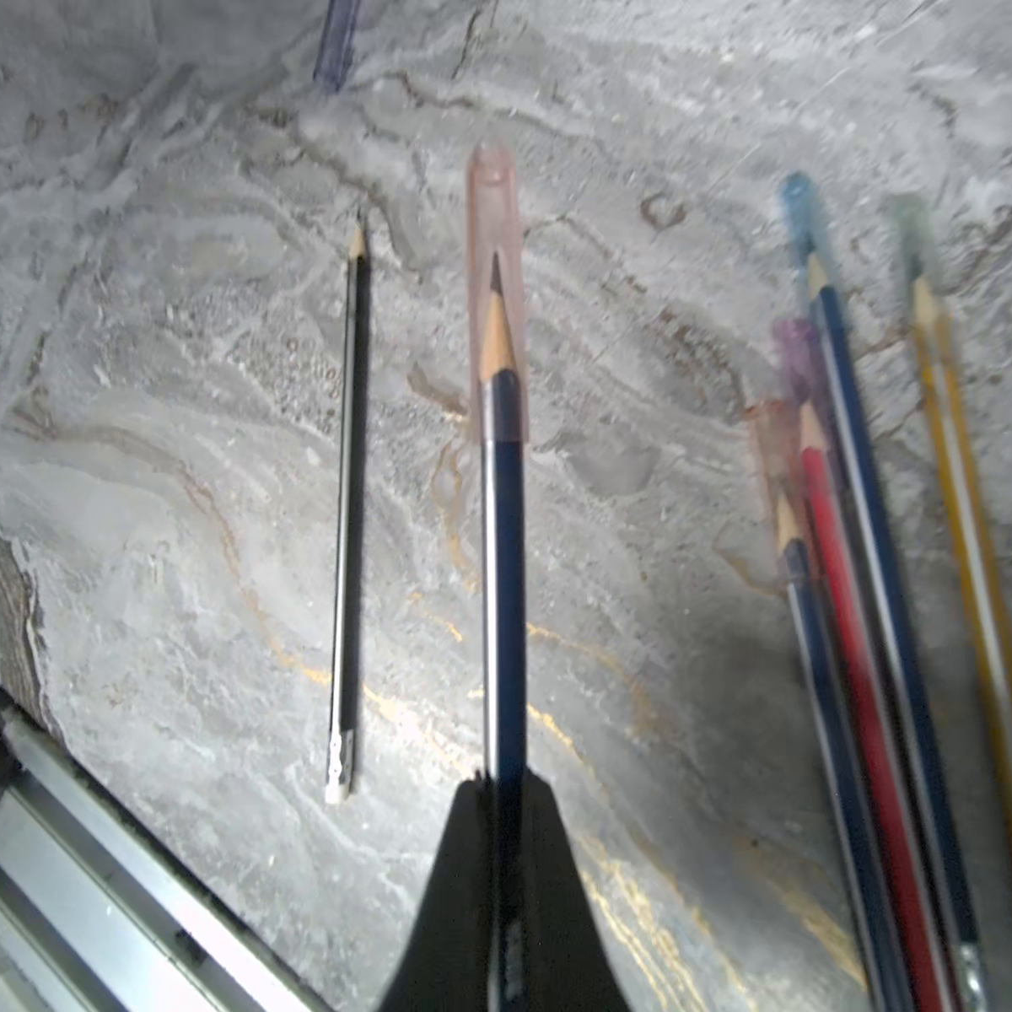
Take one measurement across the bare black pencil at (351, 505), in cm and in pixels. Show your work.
Physical size: about 18.5 cm
Endpoints: (340, 801), (363, 221)
Size in the image = sqrt((363 - 340)^2 + (801 - 221)^2) = 580 px
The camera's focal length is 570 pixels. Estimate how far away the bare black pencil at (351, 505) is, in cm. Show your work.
Distance from the camera = focal length * physical size / size in the image = 570 * 18.5 / 580 = 18.2 cm
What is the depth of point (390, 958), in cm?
16.4
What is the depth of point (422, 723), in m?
0.17
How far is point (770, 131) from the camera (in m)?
0.18
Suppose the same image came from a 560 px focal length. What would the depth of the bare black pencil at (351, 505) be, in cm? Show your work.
Distance from the camera = focal length * physical size / size in the image = 560 * 18.5 / 580 = 17.9 cm
